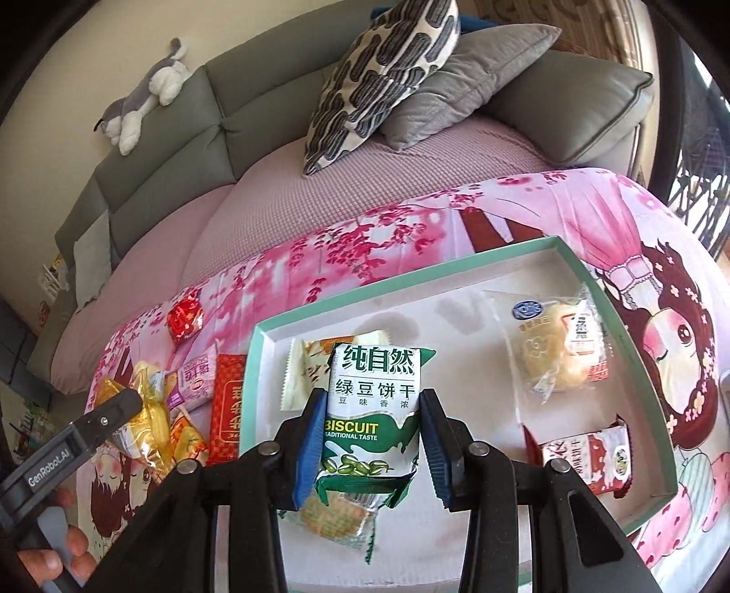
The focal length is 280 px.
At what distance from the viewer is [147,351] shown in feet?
1.14

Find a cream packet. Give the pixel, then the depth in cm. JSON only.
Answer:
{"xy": [305, 370], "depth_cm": 21.9}

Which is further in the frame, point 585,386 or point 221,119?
point 221,119

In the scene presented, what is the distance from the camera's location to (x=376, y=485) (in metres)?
0.10

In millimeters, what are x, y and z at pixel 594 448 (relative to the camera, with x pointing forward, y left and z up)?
(112, -130, -74)

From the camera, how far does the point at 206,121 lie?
2.259ft

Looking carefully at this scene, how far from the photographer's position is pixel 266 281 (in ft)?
1.07

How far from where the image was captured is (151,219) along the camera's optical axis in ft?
2.64

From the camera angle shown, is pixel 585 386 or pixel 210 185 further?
pixel 210 185

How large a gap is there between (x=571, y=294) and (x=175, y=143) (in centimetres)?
122.4

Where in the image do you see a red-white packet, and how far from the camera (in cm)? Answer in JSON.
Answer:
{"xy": [588, 456], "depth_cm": 11.1}

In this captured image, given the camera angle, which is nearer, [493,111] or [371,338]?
[371,338]

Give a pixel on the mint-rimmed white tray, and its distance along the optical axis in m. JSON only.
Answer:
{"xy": [319, 319], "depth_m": 0.251}

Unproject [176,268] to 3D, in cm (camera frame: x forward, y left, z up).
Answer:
(54.2, 45.8, 12.6)

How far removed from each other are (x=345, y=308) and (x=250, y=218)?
0.32m

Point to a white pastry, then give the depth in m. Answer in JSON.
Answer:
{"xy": [559, 351], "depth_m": 0.131}

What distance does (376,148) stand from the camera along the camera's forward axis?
41.7 centimetres

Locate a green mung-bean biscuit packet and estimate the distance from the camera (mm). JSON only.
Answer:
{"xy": [372, 411], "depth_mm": 106}

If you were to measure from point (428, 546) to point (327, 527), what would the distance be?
0.07 meters

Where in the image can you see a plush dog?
[145, 87]

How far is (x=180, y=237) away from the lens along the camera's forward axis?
0.63 m

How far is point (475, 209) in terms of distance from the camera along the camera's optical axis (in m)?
0.28

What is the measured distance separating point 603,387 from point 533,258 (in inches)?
4.93
